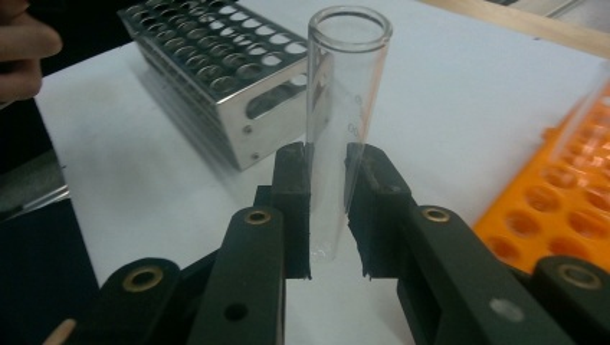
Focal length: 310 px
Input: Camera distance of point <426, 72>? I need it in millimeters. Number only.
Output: 341
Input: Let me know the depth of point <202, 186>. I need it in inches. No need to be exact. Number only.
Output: 11
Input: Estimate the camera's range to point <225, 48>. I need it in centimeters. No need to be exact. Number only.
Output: 27
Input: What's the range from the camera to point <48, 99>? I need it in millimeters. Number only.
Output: 384
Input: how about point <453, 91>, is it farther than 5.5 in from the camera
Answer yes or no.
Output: Yes.
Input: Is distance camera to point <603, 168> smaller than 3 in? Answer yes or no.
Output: No.
